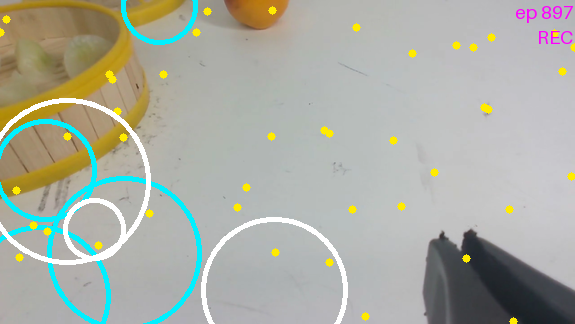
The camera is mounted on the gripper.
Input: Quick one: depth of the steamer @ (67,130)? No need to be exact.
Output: 12 in.
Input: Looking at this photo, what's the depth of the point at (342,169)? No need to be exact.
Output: 12 in.
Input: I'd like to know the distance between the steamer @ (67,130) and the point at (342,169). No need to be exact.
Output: 8 in.
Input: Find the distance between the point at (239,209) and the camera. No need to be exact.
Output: 11 in.
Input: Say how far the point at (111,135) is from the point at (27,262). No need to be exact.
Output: 5 in.
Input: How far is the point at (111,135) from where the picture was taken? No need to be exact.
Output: 13 in.
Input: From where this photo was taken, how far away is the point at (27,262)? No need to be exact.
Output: 10 in.
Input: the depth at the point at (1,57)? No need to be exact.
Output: 16 in.
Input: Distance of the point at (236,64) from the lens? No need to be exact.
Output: 17 in.
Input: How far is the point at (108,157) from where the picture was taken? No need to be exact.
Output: 13 in.
